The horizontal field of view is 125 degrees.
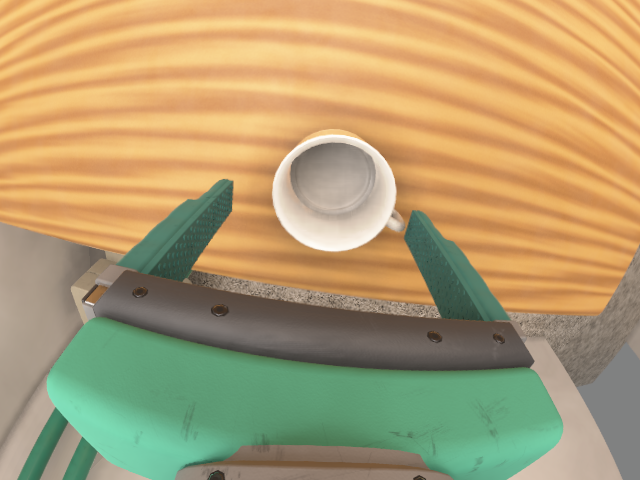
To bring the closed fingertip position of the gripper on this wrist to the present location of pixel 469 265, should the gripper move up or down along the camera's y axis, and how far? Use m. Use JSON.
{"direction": "down", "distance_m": 0.035}

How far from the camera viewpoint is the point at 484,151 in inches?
8.80

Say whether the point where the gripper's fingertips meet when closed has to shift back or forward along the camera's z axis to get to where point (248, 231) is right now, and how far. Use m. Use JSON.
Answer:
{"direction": "forward", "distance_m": 0.058}

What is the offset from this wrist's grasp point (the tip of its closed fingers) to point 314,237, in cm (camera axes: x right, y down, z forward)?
(-0.5, 2.0, -0.1)

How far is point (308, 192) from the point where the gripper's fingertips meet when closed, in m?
0.042

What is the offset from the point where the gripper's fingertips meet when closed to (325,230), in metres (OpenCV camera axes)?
(0.003, 0.015, 0.015)

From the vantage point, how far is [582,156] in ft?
0.704

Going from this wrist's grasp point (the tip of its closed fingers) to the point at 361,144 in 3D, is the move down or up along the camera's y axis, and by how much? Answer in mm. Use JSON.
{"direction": "up", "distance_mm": 36}

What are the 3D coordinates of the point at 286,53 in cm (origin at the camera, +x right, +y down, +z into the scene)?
(-2.6, -14.4, 19.4)

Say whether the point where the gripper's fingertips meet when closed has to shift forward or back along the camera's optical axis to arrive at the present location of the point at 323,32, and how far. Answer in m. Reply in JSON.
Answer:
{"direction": "back", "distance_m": 0.022}

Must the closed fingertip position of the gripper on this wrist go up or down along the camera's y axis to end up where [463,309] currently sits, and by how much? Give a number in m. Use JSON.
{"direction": "down", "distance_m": 0.053}

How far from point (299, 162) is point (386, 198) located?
0.265 ft

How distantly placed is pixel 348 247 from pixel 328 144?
85 mm

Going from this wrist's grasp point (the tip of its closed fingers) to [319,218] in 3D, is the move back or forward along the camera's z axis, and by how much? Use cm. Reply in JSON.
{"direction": "forward", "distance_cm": 3.2}

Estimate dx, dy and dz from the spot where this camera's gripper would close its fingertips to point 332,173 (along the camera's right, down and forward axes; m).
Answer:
(0.009, -0.032, 0.028)

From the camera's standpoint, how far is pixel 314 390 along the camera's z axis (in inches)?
2.14

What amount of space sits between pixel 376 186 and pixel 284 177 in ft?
0.248

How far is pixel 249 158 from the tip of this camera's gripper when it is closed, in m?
0.081

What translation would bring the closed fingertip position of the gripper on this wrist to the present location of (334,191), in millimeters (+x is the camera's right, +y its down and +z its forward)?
(11, -19, 35)

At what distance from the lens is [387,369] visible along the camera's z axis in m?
0.065
